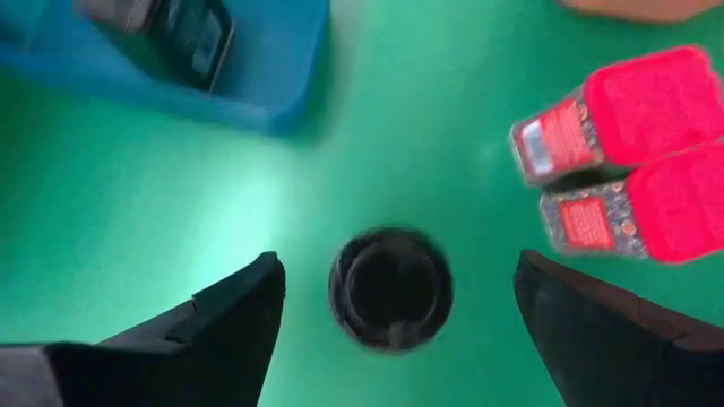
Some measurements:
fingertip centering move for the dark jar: Left 2mm; down 12mm
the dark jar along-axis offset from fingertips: 9mm
